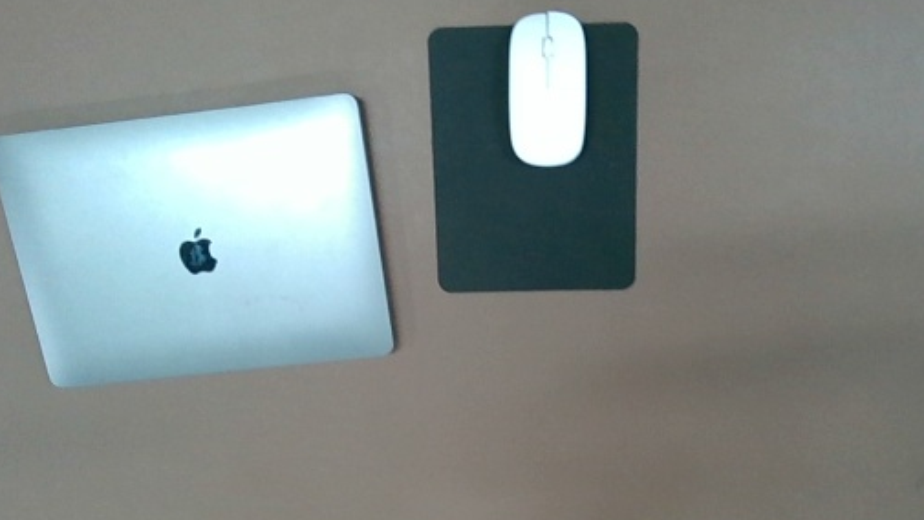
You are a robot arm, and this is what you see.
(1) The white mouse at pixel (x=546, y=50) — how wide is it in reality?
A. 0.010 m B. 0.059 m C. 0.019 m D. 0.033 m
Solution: B
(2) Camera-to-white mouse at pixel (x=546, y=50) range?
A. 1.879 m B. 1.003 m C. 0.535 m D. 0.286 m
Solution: C
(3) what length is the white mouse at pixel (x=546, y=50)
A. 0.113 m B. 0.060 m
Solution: A
